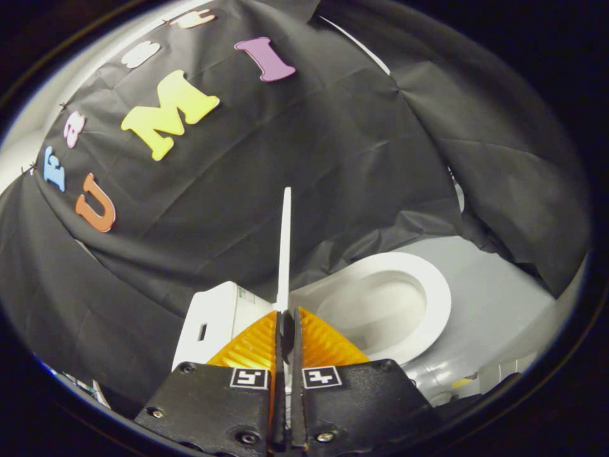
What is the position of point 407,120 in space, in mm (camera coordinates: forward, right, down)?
(692, 467, -546)

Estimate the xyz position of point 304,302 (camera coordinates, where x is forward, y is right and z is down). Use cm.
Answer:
(58.2, 0.4, 25.6)

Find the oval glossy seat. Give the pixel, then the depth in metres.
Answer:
(436,298), 0.364 metres

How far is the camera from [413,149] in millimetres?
789

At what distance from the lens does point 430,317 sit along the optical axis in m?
0.336

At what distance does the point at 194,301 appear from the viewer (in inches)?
22.00

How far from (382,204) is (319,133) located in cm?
56.5

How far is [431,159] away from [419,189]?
21.0 centimetres

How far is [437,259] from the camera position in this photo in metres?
0.892

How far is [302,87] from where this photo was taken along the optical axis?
2.244 ft

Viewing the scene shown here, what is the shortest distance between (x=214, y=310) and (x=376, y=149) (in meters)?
1.012

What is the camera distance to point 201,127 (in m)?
0.672

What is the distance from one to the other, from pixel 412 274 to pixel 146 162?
1119mm

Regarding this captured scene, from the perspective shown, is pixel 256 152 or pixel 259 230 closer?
pixel 256 152

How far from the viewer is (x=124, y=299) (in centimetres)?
83.2

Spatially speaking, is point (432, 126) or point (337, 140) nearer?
point (432, 126)

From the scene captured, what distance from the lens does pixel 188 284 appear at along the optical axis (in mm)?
1123

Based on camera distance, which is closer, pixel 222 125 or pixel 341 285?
pixel 341 285

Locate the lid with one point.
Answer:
[284, 247]
